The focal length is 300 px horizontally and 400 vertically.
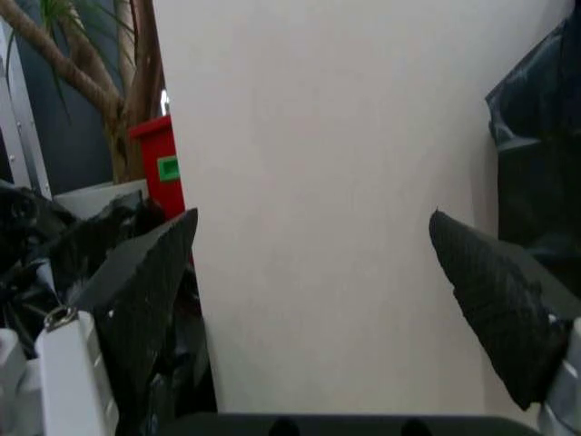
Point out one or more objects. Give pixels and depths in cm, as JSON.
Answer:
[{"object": "red box", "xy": [159, 173], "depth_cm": 69.3}]

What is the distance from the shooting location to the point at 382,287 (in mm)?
470

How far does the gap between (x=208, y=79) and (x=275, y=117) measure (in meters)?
0.115

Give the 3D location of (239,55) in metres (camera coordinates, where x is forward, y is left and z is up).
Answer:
(0.445, 0.076, 0.186)

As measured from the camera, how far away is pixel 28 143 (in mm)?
831

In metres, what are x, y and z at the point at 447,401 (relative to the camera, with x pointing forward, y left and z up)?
(0.482, -0.260, -0.225)

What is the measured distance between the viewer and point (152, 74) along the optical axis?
821mm

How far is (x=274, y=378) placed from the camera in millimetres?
525

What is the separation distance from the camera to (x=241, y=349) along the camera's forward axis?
525 millimetres

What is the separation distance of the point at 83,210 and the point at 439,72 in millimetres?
936

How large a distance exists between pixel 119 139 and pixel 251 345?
2.100ft

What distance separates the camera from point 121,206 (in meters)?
0.517

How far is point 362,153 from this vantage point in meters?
0.442

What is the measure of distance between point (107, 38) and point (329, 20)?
78.1 centimetres

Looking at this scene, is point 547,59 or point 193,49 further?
point 193,49

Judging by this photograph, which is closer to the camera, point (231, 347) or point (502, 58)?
point (502, 58)

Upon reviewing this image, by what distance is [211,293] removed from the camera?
515 mm

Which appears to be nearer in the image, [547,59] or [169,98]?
[547,59]
